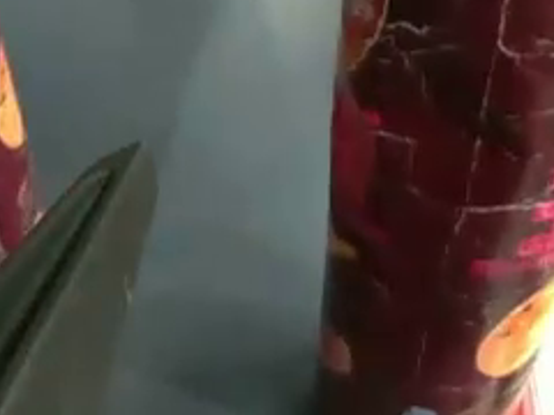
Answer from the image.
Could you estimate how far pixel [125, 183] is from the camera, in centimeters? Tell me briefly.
In camera coordinates, pixel [125, 183] has a depth of 11.8 centimeters.
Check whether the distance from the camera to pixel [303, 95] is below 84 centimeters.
Yes
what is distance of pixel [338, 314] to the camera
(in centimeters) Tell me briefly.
Relative to the camera, pixel [338, 314] sits at a depth of 20.2 centimeters.
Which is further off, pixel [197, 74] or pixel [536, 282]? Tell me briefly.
Seen from the camera, of pixel [197, 74] and pixel [536, 282] the further one is pixel [197, 74].
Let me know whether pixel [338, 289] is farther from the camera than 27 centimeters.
No
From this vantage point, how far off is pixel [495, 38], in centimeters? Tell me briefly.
From the lens, pixel [495, 38] is about 12.5 centimeters away.
